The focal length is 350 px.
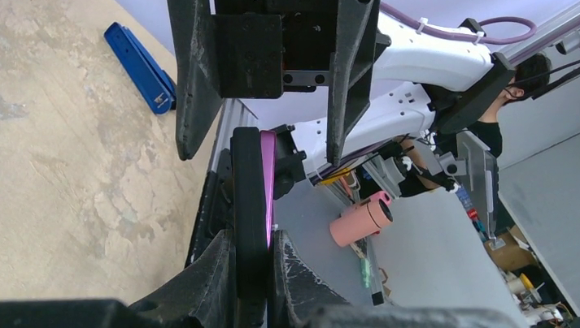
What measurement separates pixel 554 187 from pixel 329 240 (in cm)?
285.4

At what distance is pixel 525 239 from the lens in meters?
2.726

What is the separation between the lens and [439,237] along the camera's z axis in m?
2.759

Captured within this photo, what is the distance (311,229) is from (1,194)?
1.820ft

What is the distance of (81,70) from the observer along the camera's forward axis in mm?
455

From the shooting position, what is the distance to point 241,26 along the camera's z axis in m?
0.201

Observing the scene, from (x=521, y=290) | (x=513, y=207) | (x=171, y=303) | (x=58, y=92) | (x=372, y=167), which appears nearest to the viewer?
(x=171, y=303)

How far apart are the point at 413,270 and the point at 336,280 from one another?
2.271 m

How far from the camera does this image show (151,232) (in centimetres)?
40.9

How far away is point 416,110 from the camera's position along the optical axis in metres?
0.486

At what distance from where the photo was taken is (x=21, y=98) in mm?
360

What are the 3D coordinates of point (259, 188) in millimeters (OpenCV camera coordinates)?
(-12, 9, 132)

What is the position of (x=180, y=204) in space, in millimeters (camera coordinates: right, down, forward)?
(-152, 56, 478)

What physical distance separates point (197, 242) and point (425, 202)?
280.6 cm

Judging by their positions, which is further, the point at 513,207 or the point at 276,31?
the point at 513,207

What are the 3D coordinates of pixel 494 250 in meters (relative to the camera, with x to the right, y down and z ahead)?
(1.612, 0.687, 2.788)

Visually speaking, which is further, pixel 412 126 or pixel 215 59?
pixel 412 126

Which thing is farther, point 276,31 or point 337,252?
point 337,252

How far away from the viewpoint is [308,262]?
661 mm

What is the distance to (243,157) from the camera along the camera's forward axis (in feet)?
0.461

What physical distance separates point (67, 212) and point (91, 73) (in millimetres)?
220

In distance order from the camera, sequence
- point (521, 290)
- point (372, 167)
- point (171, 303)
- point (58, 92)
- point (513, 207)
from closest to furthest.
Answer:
point (171, 303)
point (58, 92)
point (372, 167)
point (521, 290)
point (513, 207)

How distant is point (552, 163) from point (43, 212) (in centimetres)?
353.9
